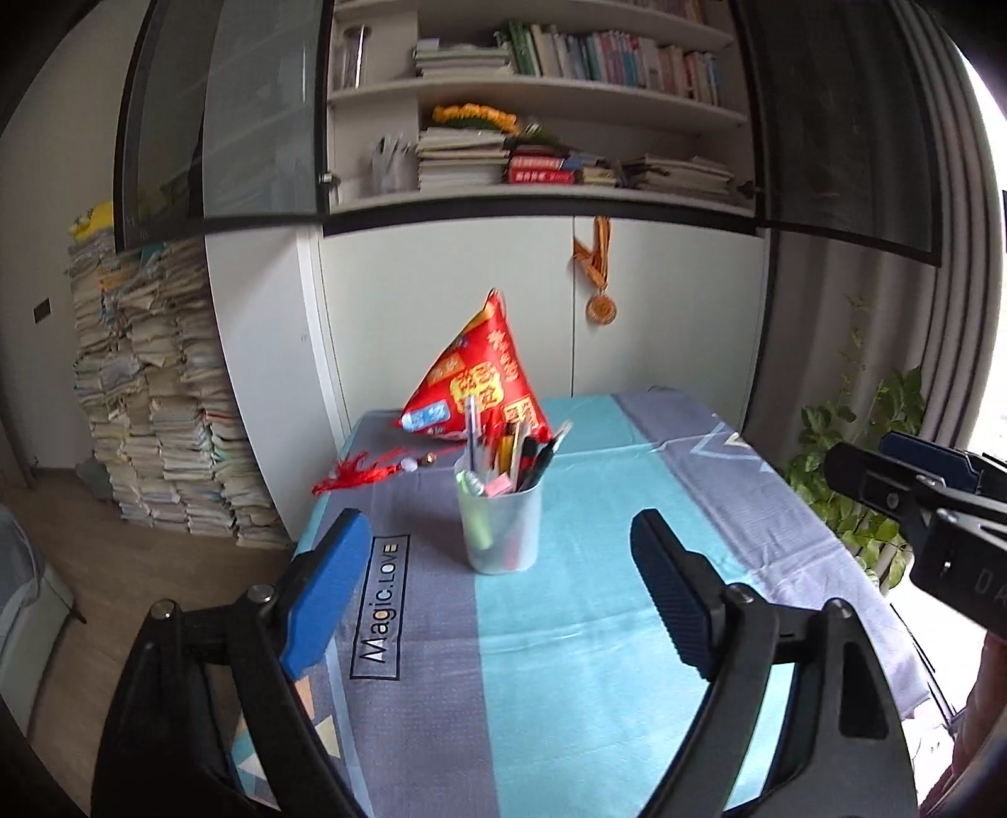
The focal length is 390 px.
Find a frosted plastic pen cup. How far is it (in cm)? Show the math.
Pixel: (501, 526)
Edges: (462, 527), (540, 527)
Apparent size = 540 - 462 = 78 px
Real size ≈ 6.5 cm
Depth = focal length · real size / apparent size = 390 · 6.5 / 78 = 32.5 cm
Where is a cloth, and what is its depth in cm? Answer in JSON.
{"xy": [540, 691], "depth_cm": 21.9}
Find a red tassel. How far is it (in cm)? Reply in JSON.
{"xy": [347, 476], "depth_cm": 45.4}
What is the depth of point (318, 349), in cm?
72.4
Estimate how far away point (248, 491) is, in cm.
91.5
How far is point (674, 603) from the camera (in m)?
0.079
